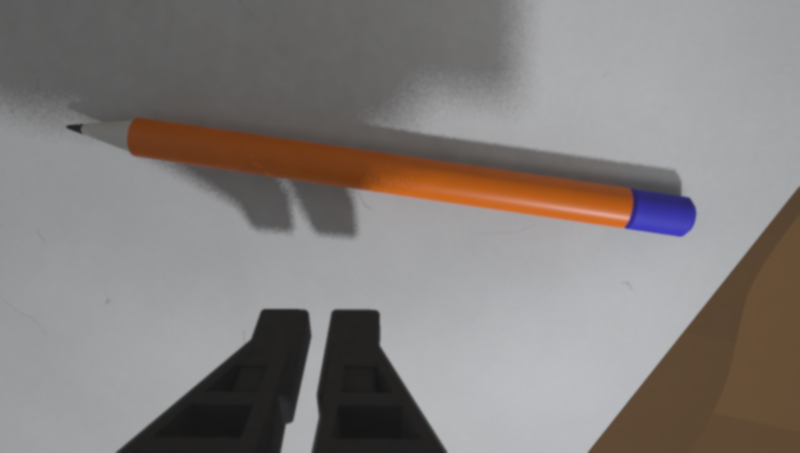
Prompt: Give me the side offset to the point at (559, 415), measured from the fingertips. I need it in cm. No need to be exact. Leave out the unit. Count right as positive.
Response: 5

Prompt: What is the forward (approach-axis) distance from the jaw tips to the point at (511, 99), in cm? No need to be exact. Leave out the unit.
Response: 2

Prompt: Give the lateral move that would center the gripper on the point at (511, 99). I need it in cm. No need to be exact. Leave out the unit. Use signs: + is right.
Response: 4

Prompt: What's the distance between the gripper's fingertips and the pen, in cm? No need to be exact. Leave out the unit.
Response: 3

